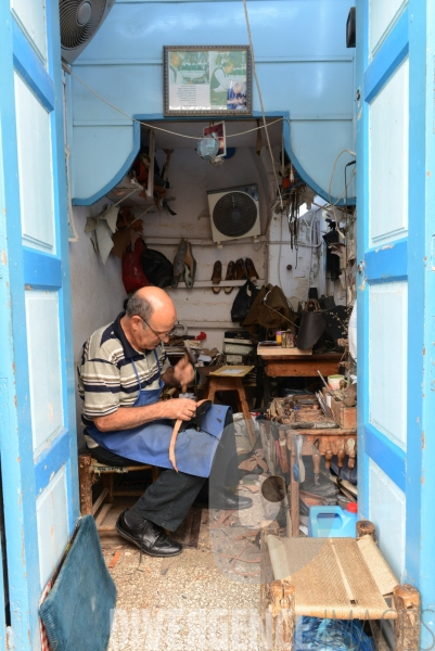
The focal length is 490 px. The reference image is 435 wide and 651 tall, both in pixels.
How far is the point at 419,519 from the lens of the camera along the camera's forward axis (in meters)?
1.55

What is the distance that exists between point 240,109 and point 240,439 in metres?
3.06

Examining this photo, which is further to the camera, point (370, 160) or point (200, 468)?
point (200, 468)

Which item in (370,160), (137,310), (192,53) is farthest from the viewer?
(192,53)

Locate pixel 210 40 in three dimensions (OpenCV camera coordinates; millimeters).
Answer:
(-46, -1997, 3422)

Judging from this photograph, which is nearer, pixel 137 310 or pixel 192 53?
pixel 137 310

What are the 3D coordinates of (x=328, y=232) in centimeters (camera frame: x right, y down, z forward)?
(129, -108, 570)

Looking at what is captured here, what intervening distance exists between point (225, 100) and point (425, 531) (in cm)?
299

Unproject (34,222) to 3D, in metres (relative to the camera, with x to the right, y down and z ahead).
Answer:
(-0.69, -0.39, 1.83)

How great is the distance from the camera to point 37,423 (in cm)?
181

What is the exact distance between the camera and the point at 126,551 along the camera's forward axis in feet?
10.0

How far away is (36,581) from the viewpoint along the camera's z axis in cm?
169

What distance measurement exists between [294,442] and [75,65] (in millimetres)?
2983

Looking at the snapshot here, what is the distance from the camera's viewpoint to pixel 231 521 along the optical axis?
3414 millimetres

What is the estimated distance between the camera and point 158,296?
112 inches

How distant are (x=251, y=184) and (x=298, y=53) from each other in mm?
3193

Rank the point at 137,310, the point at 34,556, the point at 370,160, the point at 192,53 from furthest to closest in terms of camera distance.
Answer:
the point at 192,53 > the point at 137,310 > the point at 370,160 > the point at 34,556

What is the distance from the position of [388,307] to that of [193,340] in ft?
15.7

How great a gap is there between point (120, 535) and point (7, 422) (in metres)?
1.91

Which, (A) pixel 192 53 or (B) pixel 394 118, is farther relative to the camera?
(A) pixel 192 53

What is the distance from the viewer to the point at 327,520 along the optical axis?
2543 mm

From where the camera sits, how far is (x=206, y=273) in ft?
22.7

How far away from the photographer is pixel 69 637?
6.08ft
